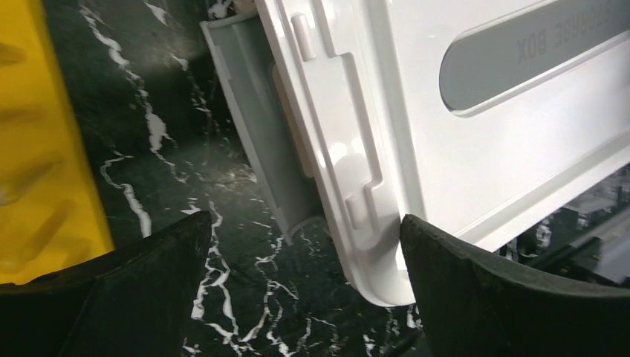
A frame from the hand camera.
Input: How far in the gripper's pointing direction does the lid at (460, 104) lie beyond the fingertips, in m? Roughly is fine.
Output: About 0.04 meters
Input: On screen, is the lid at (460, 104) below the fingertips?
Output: No
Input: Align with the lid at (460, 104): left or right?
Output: Right
